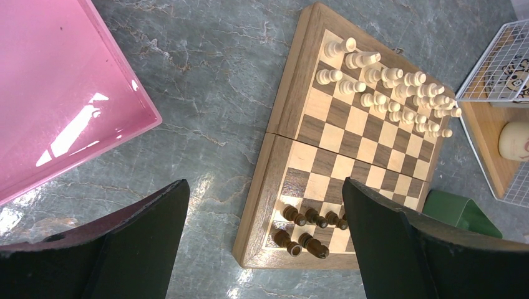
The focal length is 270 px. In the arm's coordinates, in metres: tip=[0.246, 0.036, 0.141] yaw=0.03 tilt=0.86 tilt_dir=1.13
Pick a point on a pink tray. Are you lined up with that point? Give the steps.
Pink tray: at (78, 107)
Spot straight below the gripper: (203, 153)
Offset right in the picture ≈ -0.099 m
Offset up in the picture ≈ 0.044 m
Picture right, in the arm's axes = (cos(yaw), sin(yaw)) = (cos(0.03), sin(0.03)) = (1.000, 0.030)
Picture up, in the arm's axes = (-sin(yaw), cos(yaw)) = (-0.030, 1.000)
Move = offset right * picture right + offset up * picture up = -0.099 * (1.000, 0.030) + 0.044 * (-0.030, 1.000) = (-0.100, 0.041) m
New position = tip + move = (0.246, 0.036) + (-0.100, 0.041) = (0.146, 0.077) m
Distance to move = sqrt((-0.100)^2 + 0.041^2) = 0.108 m
Lined up (within 0.02 m)? 0.108 >= 0.02, so no
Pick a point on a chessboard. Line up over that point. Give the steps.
Chessboard: at (335, 139)
Spot straight below the gripper: (203, 153)
Offset right in the picture ≈ 0.145 m
Offset up in the picture ≈ 0.010 m
Picture right, in the arm's axes = (cos(yaw), sin(yaw)) = (cos(0.03), sin(0.03)) = (1.000, 0.030)
Picture up, in the arm's axes = (-sin(yaw), cos(yaw)) = (-0.030, 1.000)
Move = offset right * picture right + offset up * picture up = 0.145 * (1.000, 0.030) + 0.010 * (-0.030, 1.000) = (0.145, 0.014) m
New position = tip + move = (0.246, 0.036) + (0.145, 0.014) = (0.391, 0.050) m
Distance to move = sqrt(0.145^2 + 0.014^2) = 0.146 m
Lined up before the move (within 0.02 m)? 0.146 >= 0.02, so no
